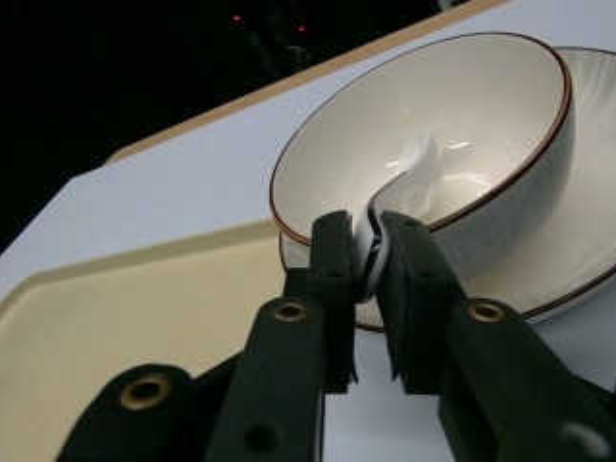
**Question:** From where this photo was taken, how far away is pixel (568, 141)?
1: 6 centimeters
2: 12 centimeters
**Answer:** 2

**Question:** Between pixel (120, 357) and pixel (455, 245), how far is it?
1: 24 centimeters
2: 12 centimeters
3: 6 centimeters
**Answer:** 1

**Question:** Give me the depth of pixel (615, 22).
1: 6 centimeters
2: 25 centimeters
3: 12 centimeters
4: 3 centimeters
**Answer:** 2

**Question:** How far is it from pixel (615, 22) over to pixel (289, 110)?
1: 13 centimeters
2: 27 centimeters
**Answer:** 2

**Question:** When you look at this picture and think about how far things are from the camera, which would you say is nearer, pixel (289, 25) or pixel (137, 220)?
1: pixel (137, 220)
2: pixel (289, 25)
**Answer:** 1

